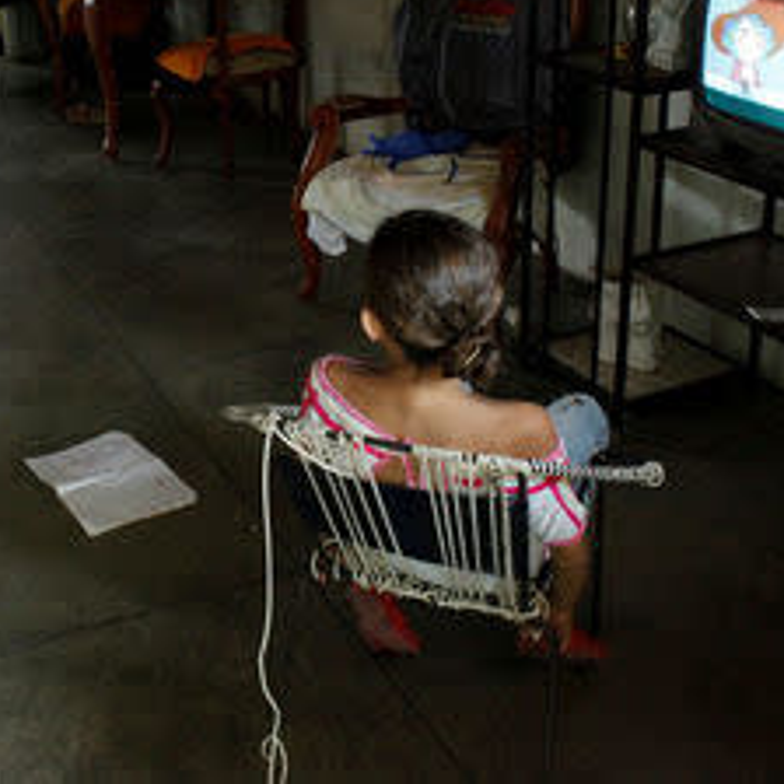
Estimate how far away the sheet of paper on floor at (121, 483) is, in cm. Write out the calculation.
Endpoints: (24, 462), (196, 501)
True size: about 38.4 cm
Size in pixels = sqrt((196 - 24)^2 + (501 - 462)^2) = 176 px
Focal length: about 1190 px
Distance from the camera = focal length * true size / size in pixels = 1190 * 38.4 / 176 = 259.6 cm
